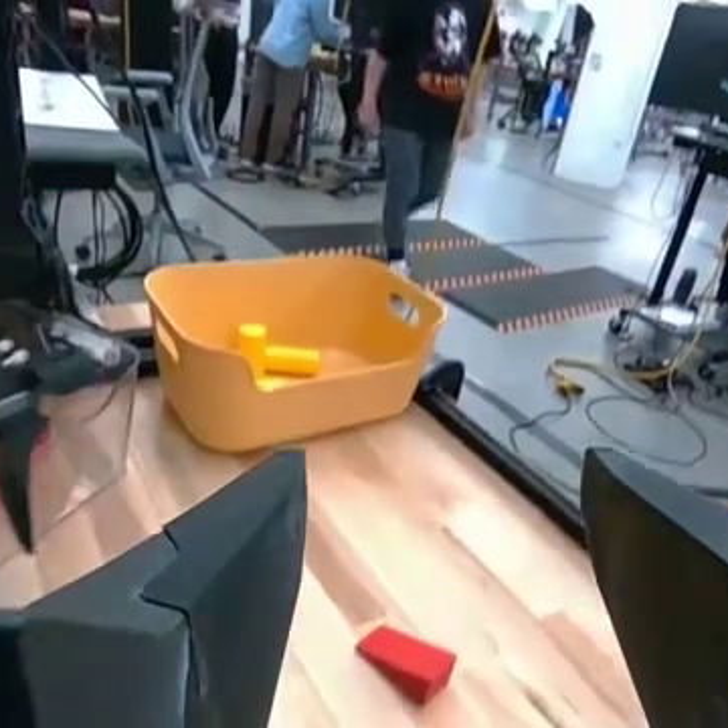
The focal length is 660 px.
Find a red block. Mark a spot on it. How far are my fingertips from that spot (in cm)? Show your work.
Where the fingertips would meet: pixel (441, 480), depth ≈ 10.9 cm
Red block: pixel (417, 666), depth ≈ 41.9 cm
Ahead = object depth - fingertip depth = 41.9 - 10.9 = 31.0 cm
Right of the fingertips ≈ 1.5 cm
Down from the fingertips ≈ 17.2 cm
Distance = √(ahead² + right² + down²) = √(31.0² + 1.5² + 17.2²) = 35.5 cm
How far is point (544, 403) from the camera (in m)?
2.705
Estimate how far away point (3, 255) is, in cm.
56.0
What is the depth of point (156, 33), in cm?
356.5
